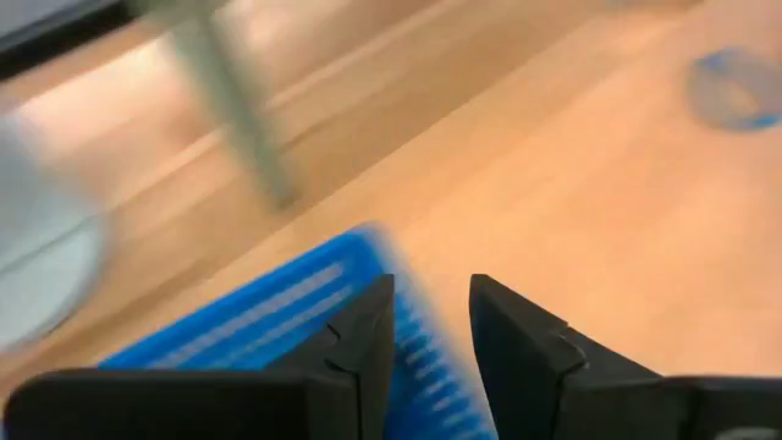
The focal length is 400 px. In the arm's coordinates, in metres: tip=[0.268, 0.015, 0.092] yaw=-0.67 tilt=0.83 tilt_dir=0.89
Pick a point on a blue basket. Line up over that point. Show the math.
Blue basket: pixel (293, 320)
Going straight down, the gripper lands at: (417, 337)
Error right in the image ≈ -0.059 m
Error up in the image ≈ 0.015 m
Image right, in the arm's axes = (cos(yaw), sin(yaw)) = (cos(-0.67), sin(-0.67)) = (0.784, -0.621)
Image up, in the arm's axes = (-sin(yaw), cos(yaw)) = (0.621, 0.784)
Move = error right · image right + error up · image up = -0.059 · (0.784, -0.621) + 0.015 · (0.621, 0.784) = (-0.037, 0.048) m
New position = tip + move = (0.268, 0.015) + (-0.037, 0.048) = (0.231, 0.063) m
Length of the move = √((-0.037)² + 0.048²) = 0.061 m
Lined up before moving (within 0.02 m)? 0.061 ≥ 0.02, so no
